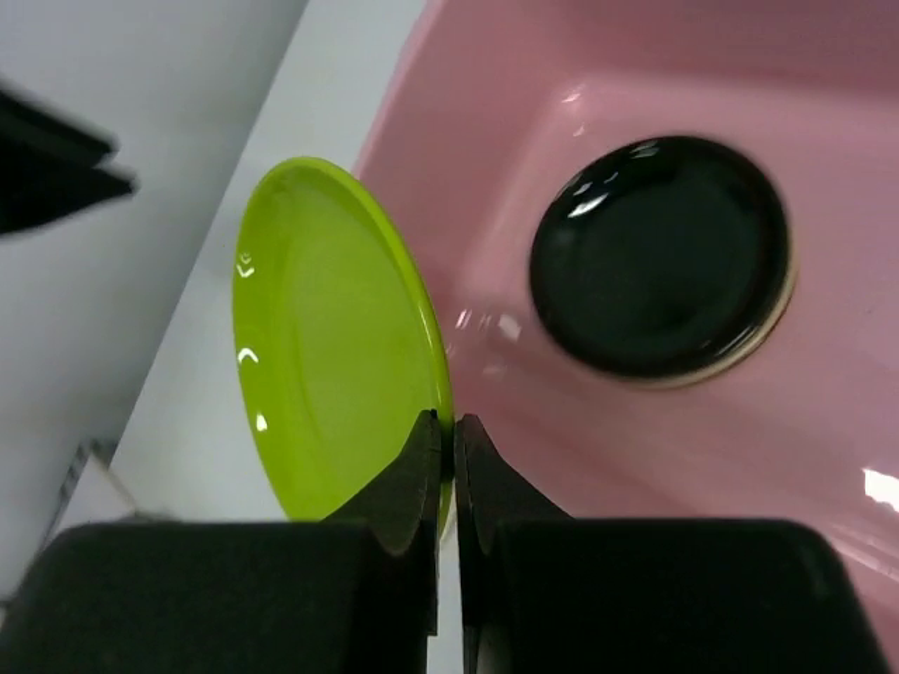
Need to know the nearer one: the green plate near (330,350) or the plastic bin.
The green plate.
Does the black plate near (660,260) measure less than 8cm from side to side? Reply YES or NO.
NO.
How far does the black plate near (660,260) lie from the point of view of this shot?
33cm.
